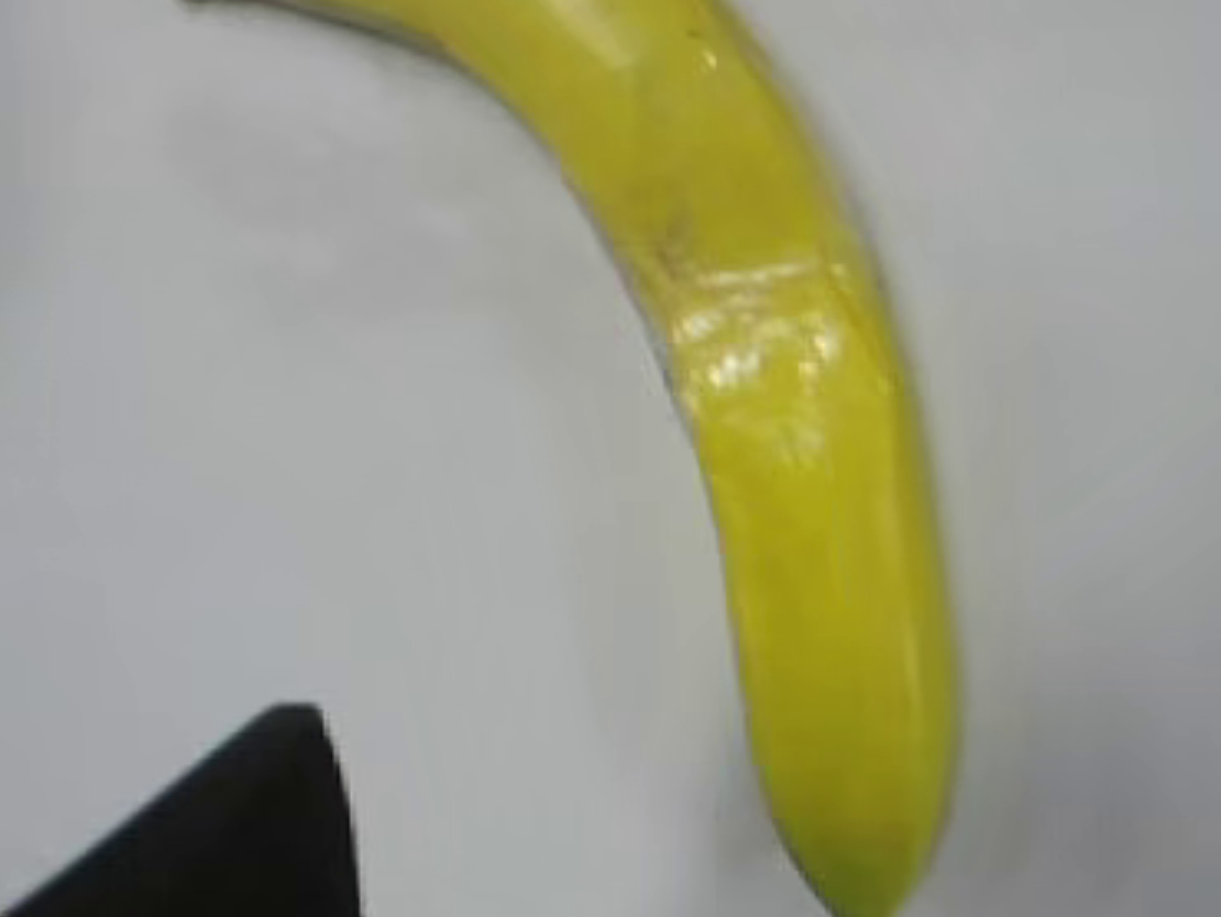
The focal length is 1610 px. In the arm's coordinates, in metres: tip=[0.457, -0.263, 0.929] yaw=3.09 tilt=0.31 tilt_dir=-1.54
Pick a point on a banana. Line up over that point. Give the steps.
Banana: pixel (727, 328)
Going straight down, the gripper lands at: (823, 584)
Gap right in the picture ~ -0.013 m
Gap up in the picture ~ 0.036 m
Picture right, in the arm's axes = (cos(yaw), sin(yaw)) = (cos(3.09), sin(3.09)) = (-0.999, 0.052)
Picture up, in the arm's axes = (-sin(yaw), cos(yaw)) = (-0.052, -0.999)
Move = gap right * picture right + gap up * picture up = -0.013 * (-0.999, 0.052) + 0.036 * (-0.052, -0.999) = (0.011, -0.037) m
Target = tip + move = (0.457, -0.263) + (0.011, -0.037) = (0.468, -0.300) m
Length of the move = sqrt(0.011**2 + (-0.037)**2) = 0.039 m
Lined up before the move (within 0.02 m)? 0.039 >= 0.02, so no
